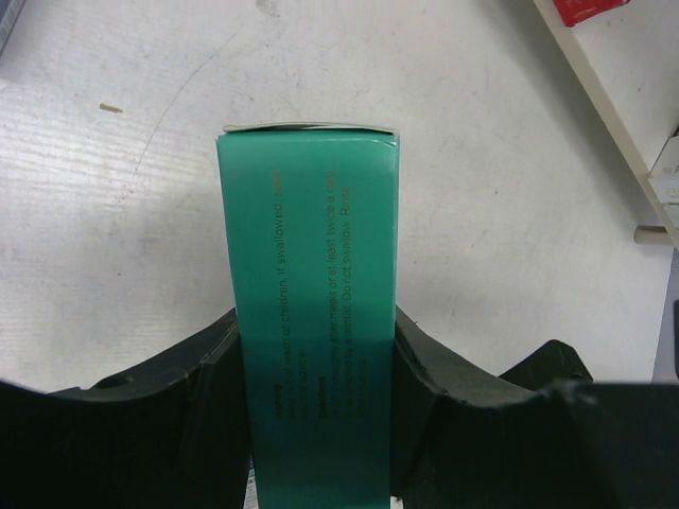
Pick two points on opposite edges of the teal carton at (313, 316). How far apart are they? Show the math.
Physical size ≈ 3.9 cm
Edges: (238, 316), (394, 316)
Size in pixels = 394 - 238 = 156 px
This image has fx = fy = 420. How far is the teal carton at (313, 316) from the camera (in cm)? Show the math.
Depth = focal length · physical size / size in pixels = 420 · 3.9 / 156 = 10.5 cm
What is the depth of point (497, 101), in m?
0.401
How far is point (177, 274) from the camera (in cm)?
28.5
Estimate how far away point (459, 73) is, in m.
0.376
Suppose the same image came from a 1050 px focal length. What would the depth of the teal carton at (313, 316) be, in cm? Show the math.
Depth = focal length · physical size / size in pixels = 1050 · 3.9 / 156 = 26.2 cm
